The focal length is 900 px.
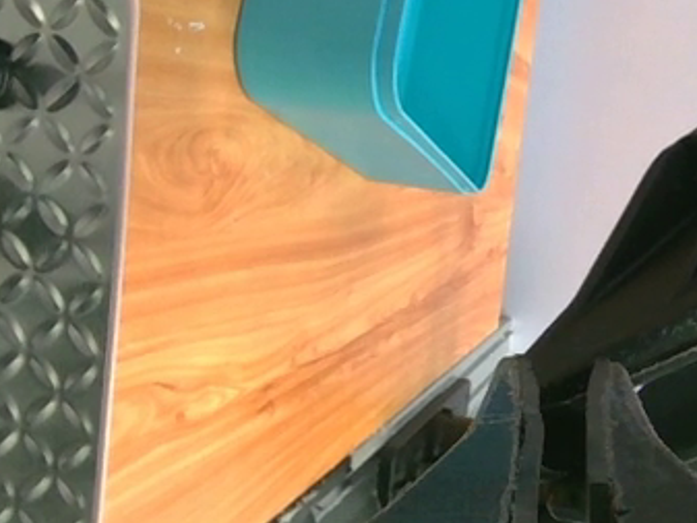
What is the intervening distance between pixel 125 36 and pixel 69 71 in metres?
0.015

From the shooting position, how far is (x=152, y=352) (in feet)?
1.057

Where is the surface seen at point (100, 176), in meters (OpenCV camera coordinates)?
(-0.051, -0.018, 0.209)

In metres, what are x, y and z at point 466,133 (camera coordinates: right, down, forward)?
(0.065, -0.071, 0.494)

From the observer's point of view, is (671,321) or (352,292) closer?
(671,321)

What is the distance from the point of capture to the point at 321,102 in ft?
1.135

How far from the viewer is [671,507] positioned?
8.0 cm

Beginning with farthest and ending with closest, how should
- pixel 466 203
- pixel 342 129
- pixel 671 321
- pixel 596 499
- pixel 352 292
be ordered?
pixel 466 203
pixel 352 292
pixel 342 129
pixel 671 321
pixel 596 499

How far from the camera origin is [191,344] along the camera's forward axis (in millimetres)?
346

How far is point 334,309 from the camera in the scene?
1.539ft

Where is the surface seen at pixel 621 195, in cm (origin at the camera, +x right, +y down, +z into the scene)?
(27.3, -6.7, 87.1)

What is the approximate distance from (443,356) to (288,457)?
27.1 cm

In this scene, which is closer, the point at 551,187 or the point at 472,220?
the point at 472,220

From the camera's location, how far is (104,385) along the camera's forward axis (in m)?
0.213

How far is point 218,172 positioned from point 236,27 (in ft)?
0.172

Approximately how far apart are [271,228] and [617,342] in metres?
0.256

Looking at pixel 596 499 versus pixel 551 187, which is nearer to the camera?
pixel 596 499

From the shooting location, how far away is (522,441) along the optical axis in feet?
0.331

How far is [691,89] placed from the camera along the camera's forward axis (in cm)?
83.0

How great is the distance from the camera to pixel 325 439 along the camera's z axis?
48.7 cm

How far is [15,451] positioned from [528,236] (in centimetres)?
73.9

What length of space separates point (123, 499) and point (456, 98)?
10.99 inches

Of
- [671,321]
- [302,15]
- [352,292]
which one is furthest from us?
[352,292]
